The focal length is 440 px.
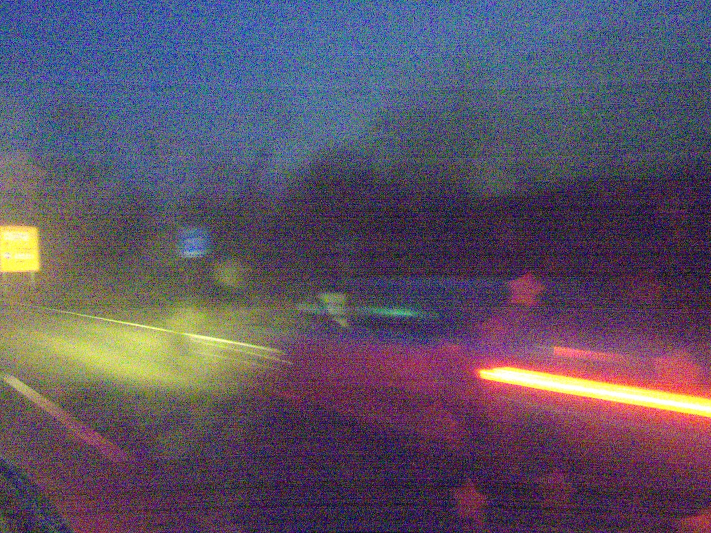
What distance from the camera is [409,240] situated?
13467mm

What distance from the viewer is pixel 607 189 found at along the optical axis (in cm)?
1148

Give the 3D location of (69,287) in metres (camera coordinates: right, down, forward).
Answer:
(-20.37, 1.44, 32.69)

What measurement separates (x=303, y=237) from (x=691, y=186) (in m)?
12.1

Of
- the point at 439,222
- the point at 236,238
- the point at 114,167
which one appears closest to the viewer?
the point at 439,222

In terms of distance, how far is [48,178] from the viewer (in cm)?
4882

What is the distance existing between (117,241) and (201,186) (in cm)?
837

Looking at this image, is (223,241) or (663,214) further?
(223,241)

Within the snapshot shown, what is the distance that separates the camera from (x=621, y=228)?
32.9ft

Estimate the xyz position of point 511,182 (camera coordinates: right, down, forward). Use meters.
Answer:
(4.07, -2.13, 11.37)

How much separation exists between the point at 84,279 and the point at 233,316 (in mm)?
21790

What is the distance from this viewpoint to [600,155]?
1007 centimetres

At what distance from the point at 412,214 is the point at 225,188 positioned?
1341 centimetres

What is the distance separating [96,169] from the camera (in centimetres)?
5020

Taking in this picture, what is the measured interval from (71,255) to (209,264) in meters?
22.5

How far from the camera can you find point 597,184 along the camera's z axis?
38.3 ft

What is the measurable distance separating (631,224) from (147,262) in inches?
985

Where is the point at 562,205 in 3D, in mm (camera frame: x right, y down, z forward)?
(4976, -1421, 10409)

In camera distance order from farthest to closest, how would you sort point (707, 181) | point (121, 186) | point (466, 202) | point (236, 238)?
point (121, 186) > point (236, 238) > point (466, 202) > point (707, 181)

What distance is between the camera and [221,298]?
60.4 ft

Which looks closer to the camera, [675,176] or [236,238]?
[675,176]

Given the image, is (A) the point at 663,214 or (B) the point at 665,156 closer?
(B) the point at 665,156

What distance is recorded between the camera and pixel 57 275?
38544 millimetres
